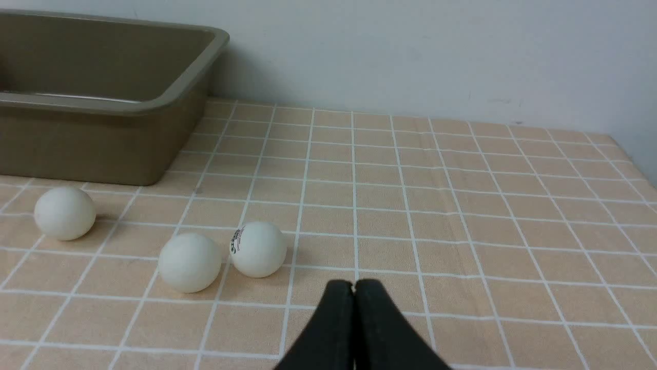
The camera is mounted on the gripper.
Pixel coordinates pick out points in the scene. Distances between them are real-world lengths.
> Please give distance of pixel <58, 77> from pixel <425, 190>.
Straight-line distance, pixel <58, 77> to pixel <425, 190>: 44.1 centimeters.
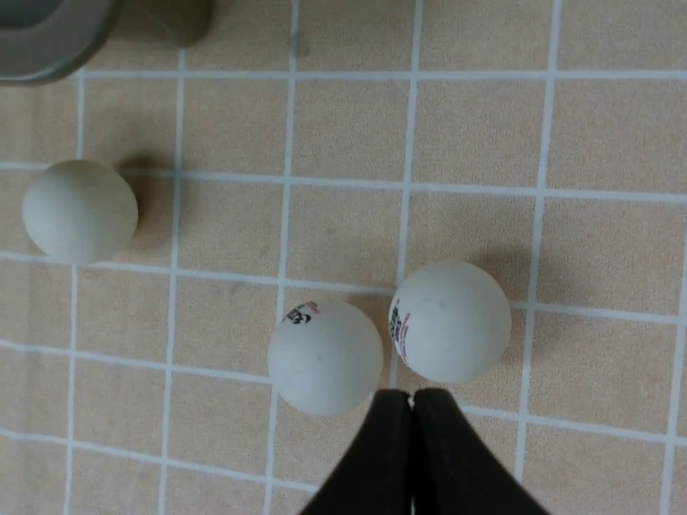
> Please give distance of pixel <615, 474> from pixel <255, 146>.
Straight-line distance, pixel <615, 474> to pixel <255, 146>: 17.8 centimeters.
